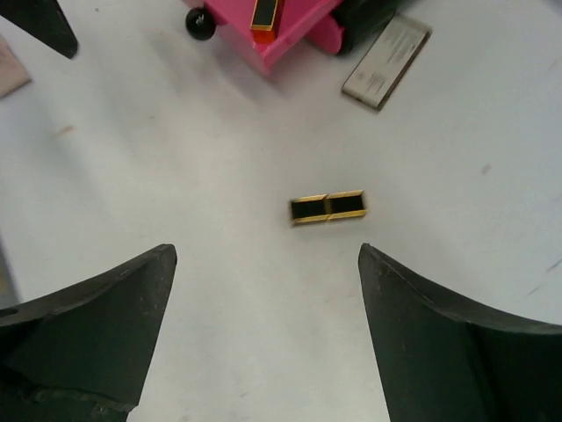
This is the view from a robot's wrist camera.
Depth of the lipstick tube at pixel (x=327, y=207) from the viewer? about 33.1 centimeters
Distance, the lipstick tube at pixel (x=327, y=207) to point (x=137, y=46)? about 33.1 centimeters
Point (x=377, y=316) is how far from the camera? about 12.5 centimeters
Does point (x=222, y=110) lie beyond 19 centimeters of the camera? yes
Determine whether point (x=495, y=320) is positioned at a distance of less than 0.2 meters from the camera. yes
